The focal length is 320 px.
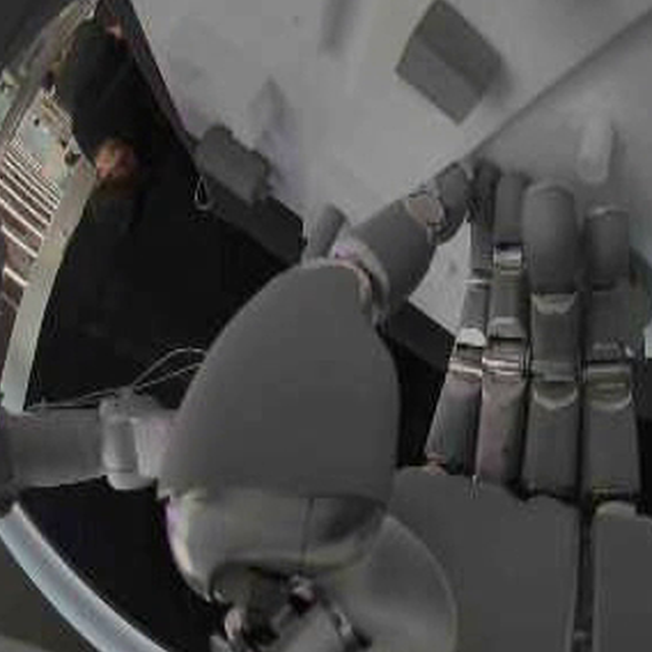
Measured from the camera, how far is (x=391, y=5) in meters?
0.067

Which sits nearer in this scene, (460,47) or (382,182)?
(460,47)

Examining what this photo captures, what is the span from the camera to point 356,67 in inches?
4.11

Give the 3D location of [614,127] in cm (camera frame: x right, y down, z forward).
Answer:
(7.9, -4.5, 5.3)

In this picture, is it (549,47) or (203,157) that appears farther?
(203,157)

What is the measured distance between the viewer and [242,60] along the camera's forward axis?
0.455 ft

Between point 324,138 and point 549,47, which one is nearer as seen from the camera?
point 549,47

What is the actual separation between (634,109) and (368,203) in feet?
0.473

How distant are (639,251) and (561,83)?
6.8 centimetres

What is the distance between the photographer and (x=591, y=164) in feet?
0.179

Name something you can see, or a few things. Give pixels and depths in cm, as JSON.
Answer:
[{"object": "small peg", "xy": [593, 152], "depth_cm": 5.4}]

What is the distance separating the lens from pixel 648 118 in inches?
1.65

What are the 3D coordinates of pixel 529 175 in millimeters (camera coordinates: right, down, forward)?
(74, -46, 92)

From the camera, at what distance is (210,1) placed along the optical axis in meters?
0.114

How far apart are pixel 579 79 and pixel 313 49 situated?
0.095m

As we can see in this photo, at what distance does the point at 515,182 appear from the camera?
0.295 feet

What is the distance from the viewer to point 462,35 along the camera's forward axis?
5.5 centimetres

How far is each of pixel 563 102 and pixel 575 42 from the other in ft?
0.077
